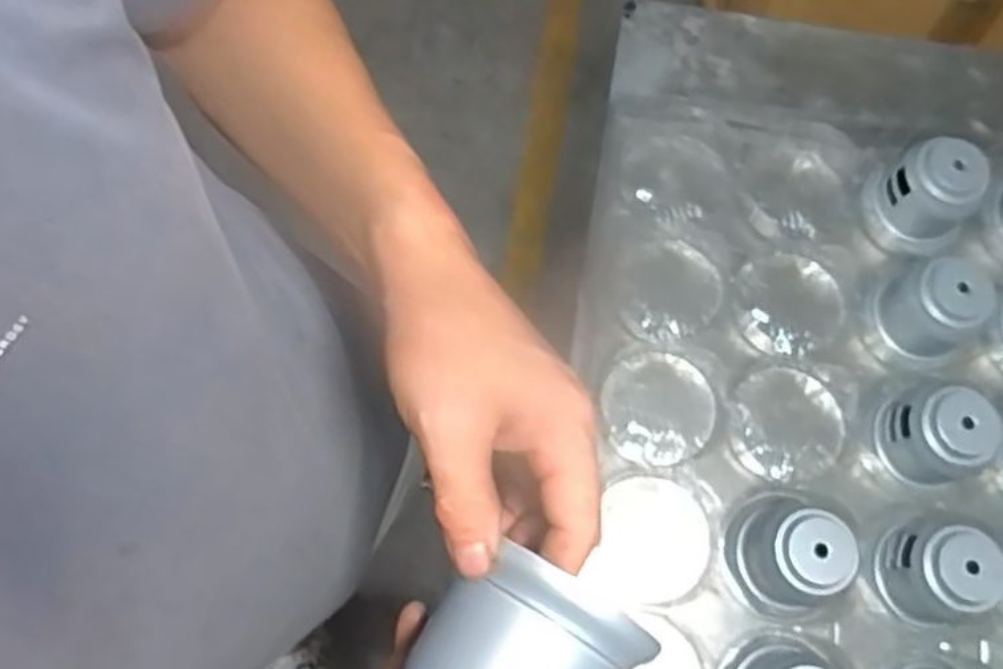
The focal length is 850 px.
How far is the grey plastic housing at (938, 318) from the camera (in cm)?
69.2
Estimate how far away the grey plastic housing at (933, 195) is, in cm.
73.0
